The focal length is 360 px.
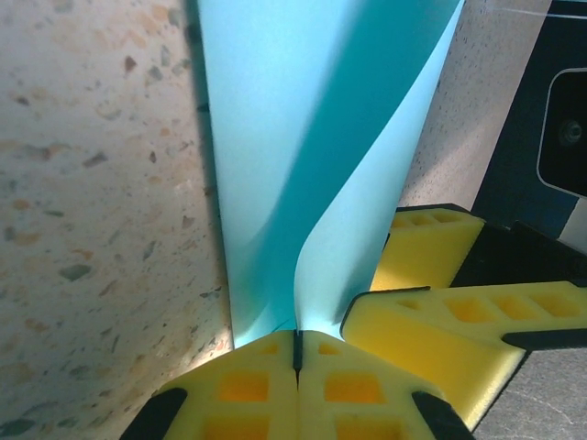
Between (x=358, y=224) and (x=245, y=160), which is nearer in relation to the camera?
(x=245, y=160)

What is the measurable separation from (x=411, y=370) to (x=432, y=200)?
0.202 metres

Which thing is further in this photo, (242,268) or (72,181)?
(242,268)

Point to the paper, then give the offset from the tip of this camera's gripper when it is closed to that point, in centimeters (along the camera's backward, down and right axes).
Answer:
(312,137), offset (1.1, -5.3, 0.3)

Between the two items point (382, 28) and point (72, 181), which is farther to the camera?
point (382, 28)

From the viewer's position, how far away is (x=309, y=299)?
0.092 metres

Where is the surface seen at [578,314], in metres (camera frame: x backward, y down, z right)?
(-0.086, 0.023, 0.070)

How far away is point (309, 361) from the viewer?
0.073m

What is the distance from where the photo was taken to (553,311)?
9.2 centimetres

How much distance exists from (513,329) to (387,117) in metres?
0.058

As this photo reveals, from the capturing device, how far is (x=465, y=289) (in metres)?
0.097

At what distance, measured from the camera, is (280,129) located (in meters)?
0.074

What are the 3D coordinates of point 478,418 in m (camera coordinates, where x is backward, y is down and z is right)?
(-0.081, 0.045, 0.042)

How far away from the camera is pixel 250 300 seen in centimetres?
9.2

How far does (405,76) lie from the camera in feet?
0.278

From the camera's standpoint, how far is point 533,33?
0.398 m

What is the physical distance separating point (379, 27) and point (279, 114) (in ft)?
0.106

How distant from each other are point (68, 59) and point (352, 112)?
0.194 feet
